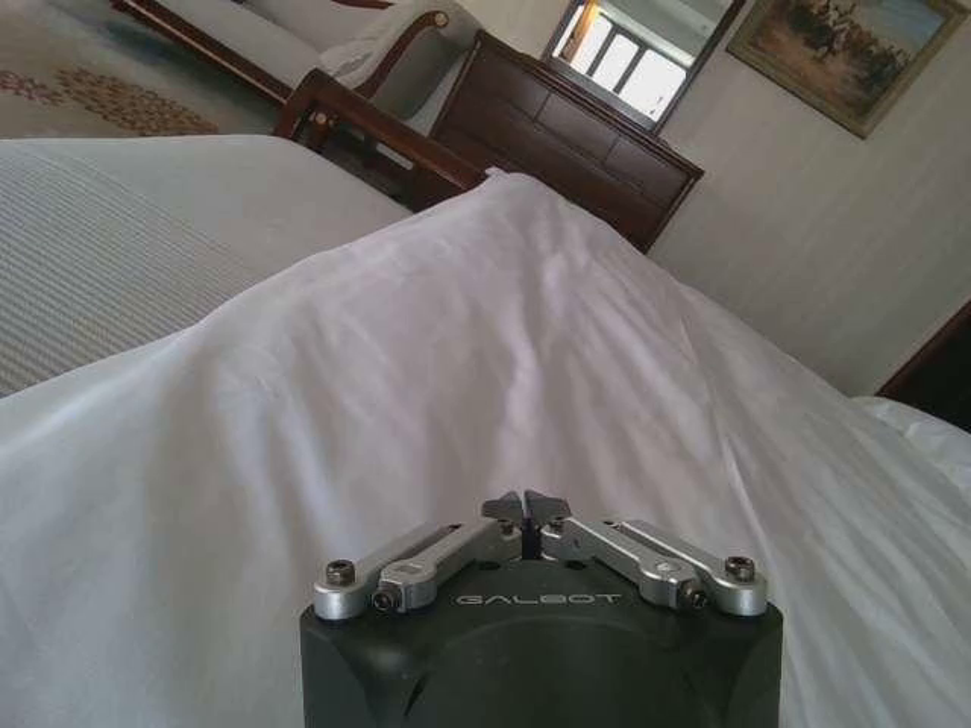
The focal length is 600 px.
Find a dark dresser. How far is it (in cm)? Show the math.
Pixel: (513, 117)
Endpoints: (456, 86), (678, 205)
Span in pixels = sqrt((678 - 456)^2 + (205 - 86)^2) = 252 px
Physical span ≈ 113.9 cm
Depth = focal length * physical span / span in pixels = 600 * 113.9 / 252 = 271.2 cm
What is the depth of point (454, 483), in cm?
30.3
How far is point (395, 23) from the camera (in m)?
2.461
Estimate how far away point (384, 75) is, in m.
2.473
